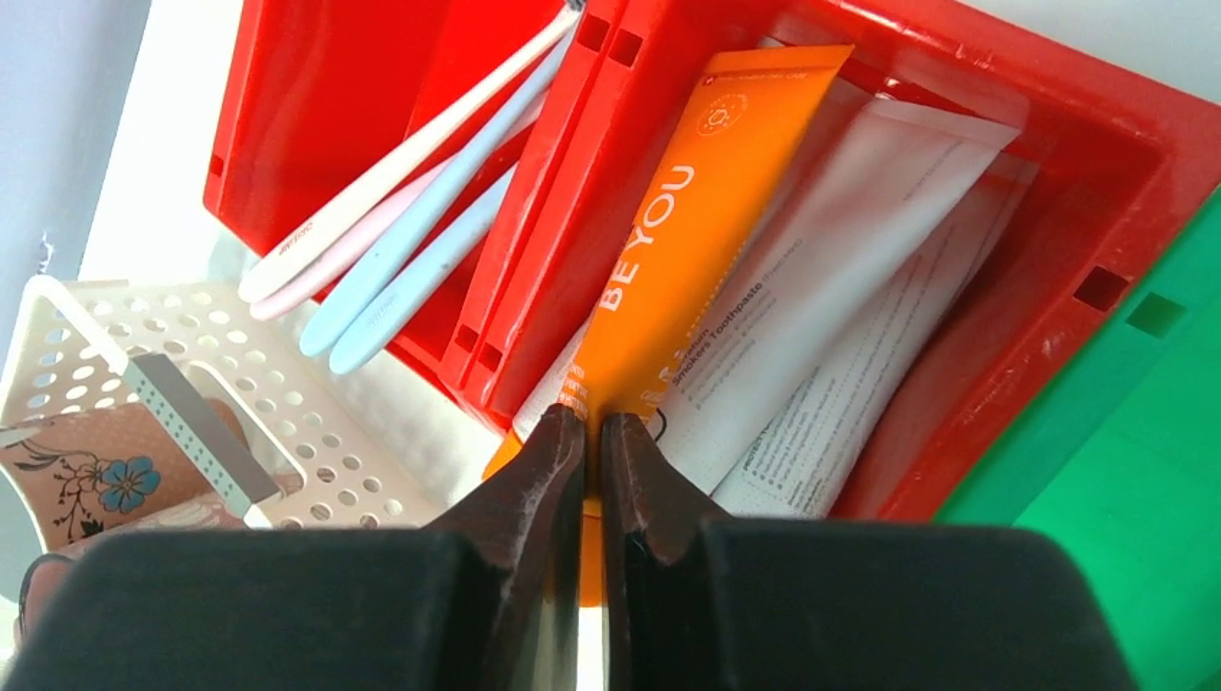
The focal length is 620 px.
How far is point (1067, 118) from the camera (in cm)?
12.5
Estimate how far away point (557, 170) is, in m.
0.163
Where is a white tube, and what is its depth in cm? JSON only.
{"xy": [913, 151], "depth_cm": 16.6}
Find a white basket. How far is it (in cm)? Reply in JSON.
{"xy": [87, 323], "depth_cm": 25.4}
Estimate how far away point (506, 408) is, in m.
0.192
